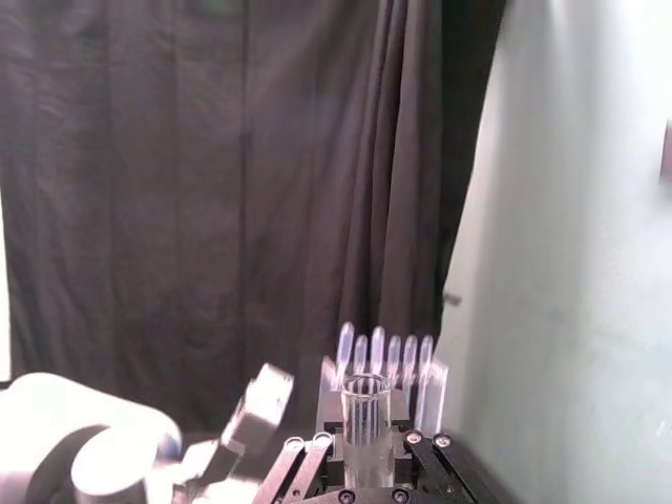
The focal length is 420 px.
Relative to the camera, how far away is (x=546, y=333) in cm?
94.0

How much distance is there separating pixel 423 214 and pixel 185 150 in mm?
660

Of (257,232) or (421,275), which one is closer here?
(421,275)

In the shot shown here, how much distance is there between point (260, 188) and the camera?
3.703 feet

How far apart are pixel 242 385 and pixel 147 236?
1.622 ft

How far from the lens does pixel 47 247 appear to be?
109.9 cm

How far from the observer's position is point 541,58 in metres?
0.93

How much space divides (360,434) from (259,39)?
1.16m

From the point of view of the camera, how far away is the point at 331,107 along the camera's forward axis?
1.10m

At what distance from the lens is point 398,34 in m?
0.85

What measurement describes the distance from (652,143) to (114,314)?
127.8 cm

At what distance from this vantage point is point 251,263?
1.15 metres

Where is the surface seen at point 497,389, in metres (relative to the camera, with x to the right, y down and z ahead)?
(0.438, 0.364, 1.148)

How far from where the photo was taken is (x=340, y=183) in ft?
3.48

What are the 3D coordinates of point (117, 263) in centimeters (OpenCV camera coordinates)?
(-61.2, 1.2, 112.6)

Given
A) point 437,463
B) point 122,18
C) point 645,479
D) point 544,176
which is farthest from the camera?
point 122,18

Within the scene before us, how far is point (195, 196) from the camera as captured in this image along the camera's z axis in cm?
111.9

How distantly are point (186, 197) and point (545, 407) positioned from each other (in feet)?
3.42

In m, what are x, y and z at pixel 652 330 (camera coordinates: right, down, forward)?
(0.522, 0.120, 0.685)

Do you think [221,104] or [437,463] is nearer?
[437,463]

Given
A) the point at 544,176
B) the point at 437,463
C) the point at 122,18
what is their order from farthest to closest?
the point at 122,18
the point at 544,176
the point at 437,463

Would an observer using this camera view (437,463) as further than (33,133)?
No

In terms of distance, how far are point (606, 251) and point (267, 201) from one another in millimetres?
802
